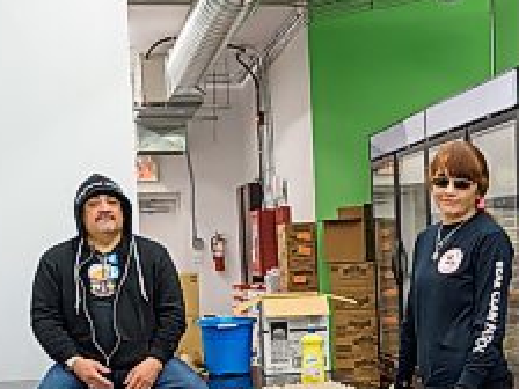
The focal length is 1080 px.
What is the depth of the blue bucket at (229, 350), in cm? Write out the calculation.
Endpoints: (226, 316), (226, 376)
True span ≈ 29.6 cm
Span in the image = 376 − 316 = 60 px
Depth = focal length × true span ÷ span in the image = 1080 × 29.6 ÷ 60 = 532.8 cm
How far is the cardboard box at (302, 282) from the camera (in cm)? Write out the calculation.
Endpoints: (281, 281), (318, 281)
True span ≈ 31.8 cm
Span in the image = 318 − 281 = 37 px
Depth = focal length × true span ÷ span in the image = 1080 × 31.8 ÷ 37 = 928.2 cm
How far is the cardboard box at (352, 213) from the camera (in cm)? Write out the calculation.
Endpoints: (336, 214), (372, 212)
True span ≈ 28.4 cm
Span in the image = √((372 − 336)² + (214 − 212)²) = 36 px
Depth = focal length × true span ÷ span in the image = 1080 × 28.4 ÷ 36 = 852.0 cm
